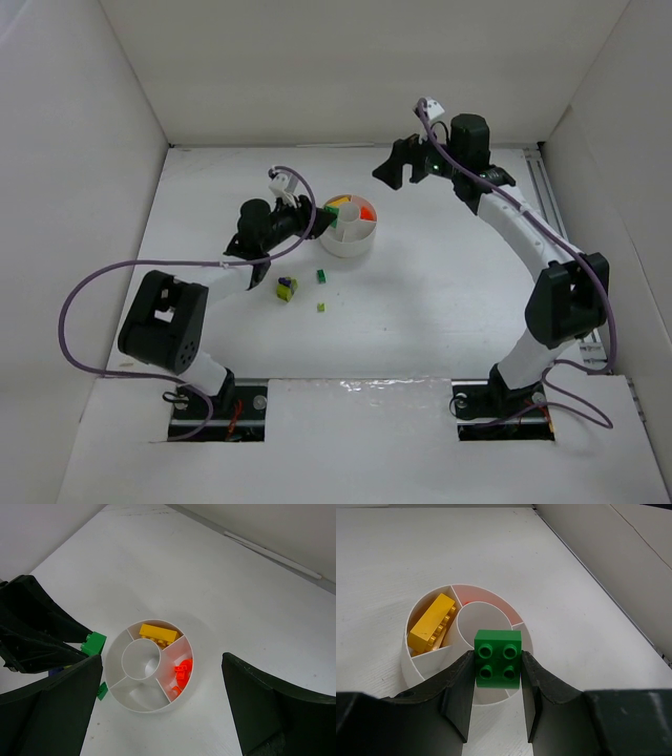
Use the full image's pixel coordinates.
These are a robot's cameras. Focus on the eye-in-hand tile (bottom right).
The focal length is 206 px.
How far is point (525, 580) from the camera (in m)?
0.480
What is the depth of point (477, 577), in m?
0.409
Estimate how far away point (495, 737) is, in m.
0.278
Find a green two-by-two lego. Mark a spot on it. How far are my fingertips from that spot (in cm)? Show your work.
Where the fingertips would meet: pixel (497, 655), depth ≈ 14.9 cm
Green two-by-two lego: pixel (498, 658), depth ≈ 13.8 cm
Forward = object depth - fingertip depth = 13.8 - 14.9 = -1.1 cm
Right of the fingertips ≈ 0.1 cm
Down from the fingertips ≈ 0.1 cm
Total distance = √(forward² + right² + down²) = √((-1.1)² + 0.1² + 0.1²) = 1.1 cm
